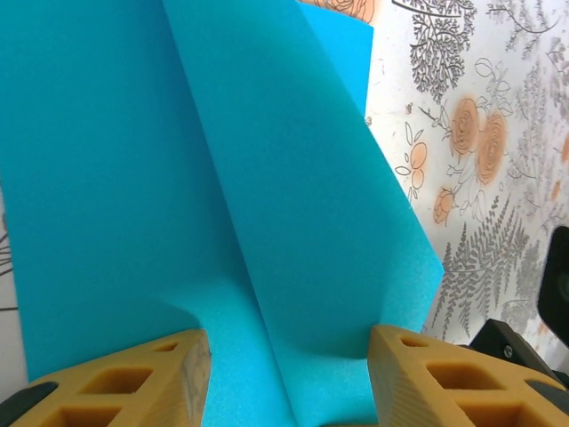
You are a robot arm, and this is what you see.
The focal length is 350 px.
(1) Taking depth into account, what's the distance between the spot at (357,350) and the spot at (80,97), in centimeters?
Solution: approximately 9.1 cm
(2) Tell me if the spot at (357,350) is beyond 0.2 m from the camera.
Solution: no
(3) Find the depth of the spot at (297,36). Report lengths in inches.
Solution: approximately 3.0 in
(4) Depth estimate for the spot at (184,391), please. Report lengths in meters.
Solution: approximately 0.074 m
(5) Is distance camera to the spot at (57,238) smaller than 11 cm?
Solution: yes
